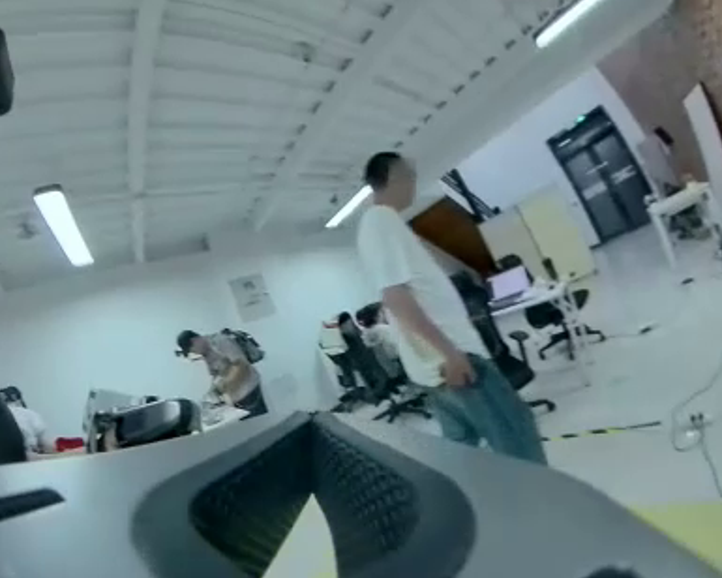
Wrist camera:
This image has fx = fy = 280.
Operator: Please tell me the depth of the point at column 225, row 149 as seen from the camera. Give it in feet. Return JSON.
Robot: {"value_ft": 7.2}
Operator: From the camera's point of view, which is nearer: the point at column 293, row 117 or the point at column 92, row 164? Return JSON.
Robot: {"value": "point at column 92, row 164"}
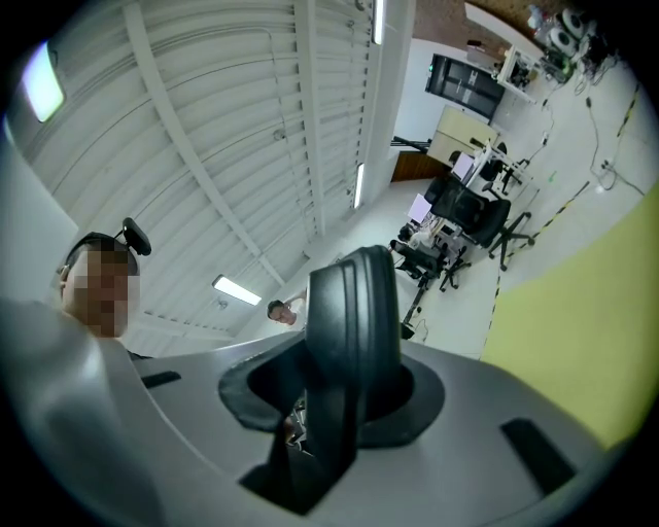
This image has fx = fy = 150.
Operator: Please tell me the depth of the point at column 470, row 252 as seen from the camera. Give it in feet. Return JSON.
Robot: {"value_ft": 6.8}
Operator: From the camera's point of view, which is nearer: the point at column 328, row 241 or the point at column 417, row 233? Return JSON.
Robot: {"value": "point at column 417, row 233"}
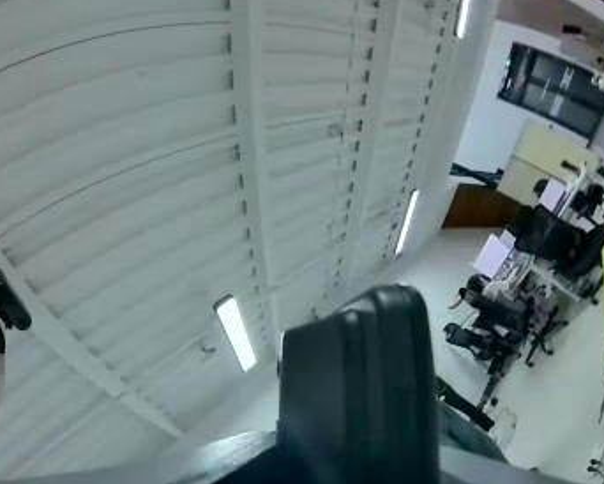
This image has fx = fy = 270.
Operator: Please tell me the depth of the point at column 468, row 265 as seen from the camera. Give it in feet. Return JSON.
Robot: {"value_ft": 17.4}
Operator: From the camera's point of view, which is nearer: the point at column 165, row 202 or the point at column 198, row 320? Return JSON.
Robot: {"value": "point at column 165, row 202"}
